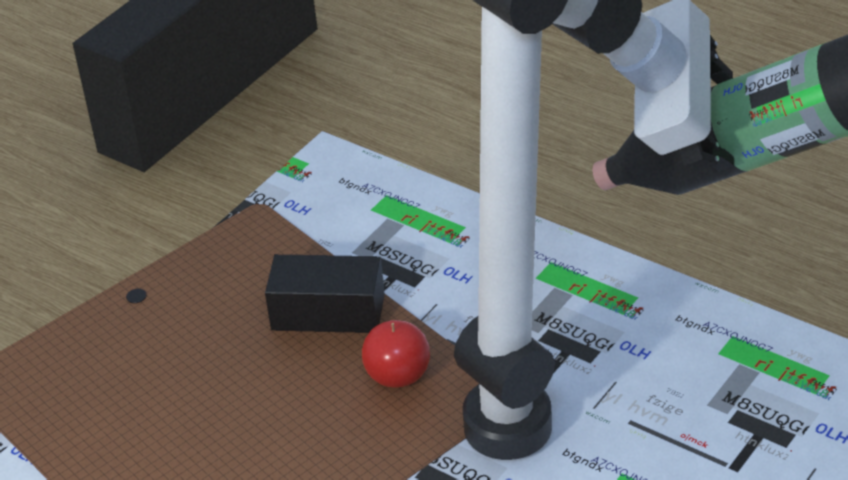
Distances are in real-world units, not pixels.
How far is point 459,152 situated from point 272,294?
62.89 inches

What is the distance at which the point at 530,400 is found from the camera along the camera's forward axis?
70.40 inches

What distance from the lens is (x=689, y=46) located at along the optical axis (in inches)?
68.50

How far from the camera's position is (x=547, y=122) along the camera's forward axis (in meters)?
3.562

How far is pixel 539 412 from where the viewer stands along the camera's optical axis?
1820mm

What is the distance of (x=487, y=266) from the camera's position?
1698 mm

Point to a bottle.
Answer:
(750, 122)

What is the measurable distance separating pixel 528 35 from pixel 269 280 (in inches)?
20.62

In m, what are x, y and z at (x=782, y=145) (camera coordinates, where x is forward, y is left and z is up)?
(1.773, -0.332, 0.088)

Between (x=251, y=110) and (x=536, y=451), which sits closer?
(x=536, y=451)

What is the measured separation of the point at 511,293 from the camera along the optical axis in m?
1.708

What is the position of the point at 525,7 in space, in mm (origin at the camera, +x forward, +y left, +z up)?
(1506, -80, 183)

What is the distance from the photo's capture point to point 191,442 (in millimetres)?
1870

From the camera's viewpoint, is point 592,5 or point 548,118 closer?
point 592,5

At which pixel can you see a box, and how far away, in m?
[325,293], 1.937 m

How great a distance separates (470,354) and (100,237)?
5.711ft

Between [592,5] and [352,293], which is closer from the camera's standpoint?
[592,5]

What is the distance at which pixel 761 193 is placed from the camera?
3369 mm

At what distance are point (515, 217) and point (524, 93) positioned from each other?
0.129 metres
